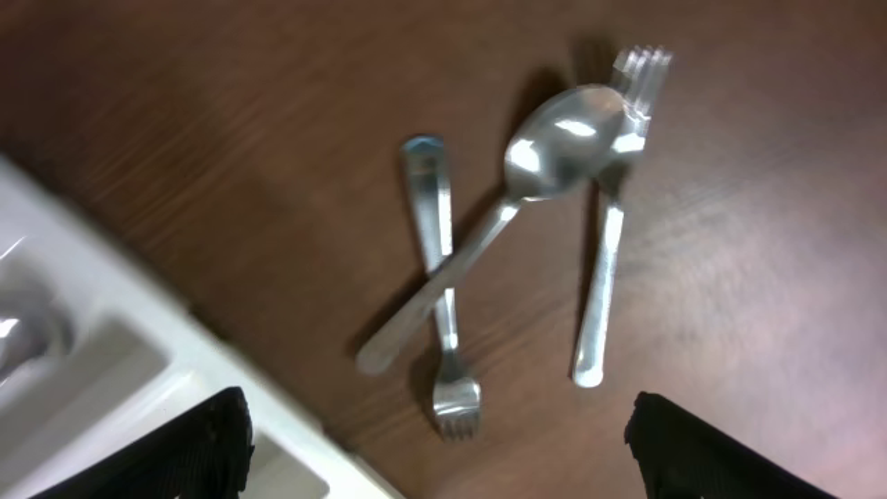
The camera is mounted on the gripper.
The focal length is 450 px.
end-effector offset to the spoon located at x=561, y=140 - right by 58 mm / up by 28 mm / forward by 147 mm
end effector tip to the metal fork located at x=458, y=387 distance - 171 mm
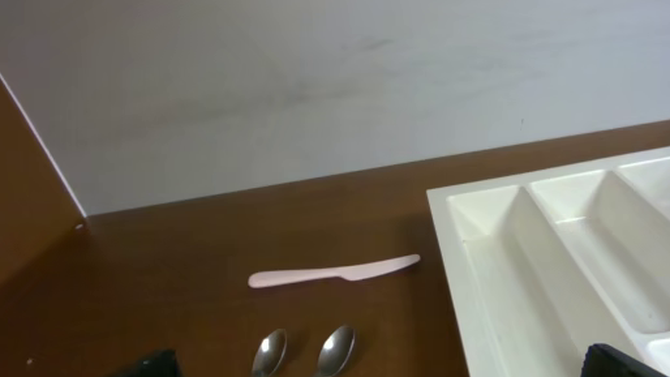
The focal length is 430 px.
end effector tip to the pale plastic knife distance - 317 mm
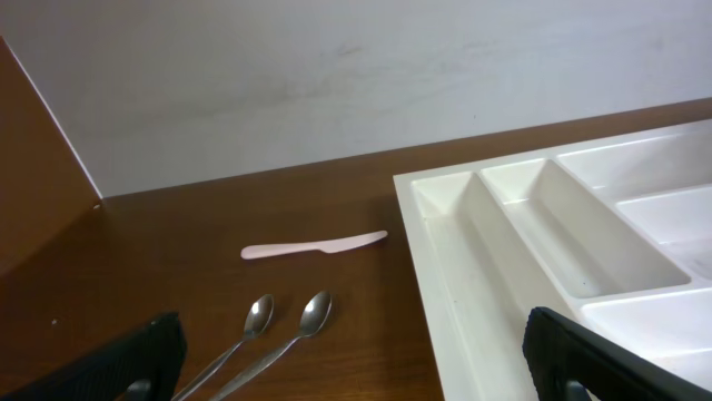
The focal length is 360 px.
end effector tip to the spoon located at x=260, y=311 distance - 262 mm
